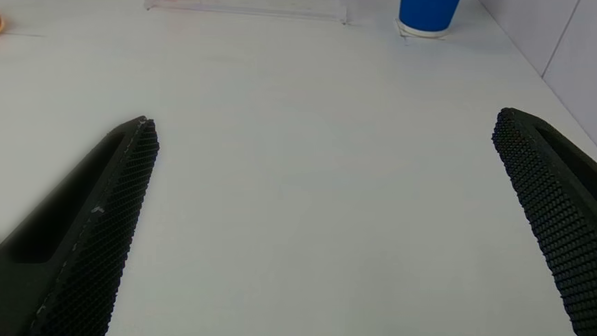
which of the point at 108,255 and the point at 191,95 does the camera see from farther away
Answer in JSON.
{"result": "point at 191,95"}

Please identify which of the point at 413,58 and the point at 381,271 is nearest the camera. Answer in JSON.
{"result": "point at 381,271"}

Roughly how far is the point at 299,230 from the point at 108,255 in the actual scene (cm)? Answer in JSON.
{"result_cm": 19}

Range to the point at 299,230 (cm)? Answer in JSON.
{"result_cm": 28}

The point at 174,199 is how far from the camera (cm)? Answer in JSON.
{"result_cm": 29}

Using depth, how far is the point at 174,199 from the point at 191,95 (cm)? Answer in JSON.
{"result_cm": 12}

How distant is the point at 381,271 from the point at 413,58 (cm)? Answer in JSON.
{"result_cm": 28}

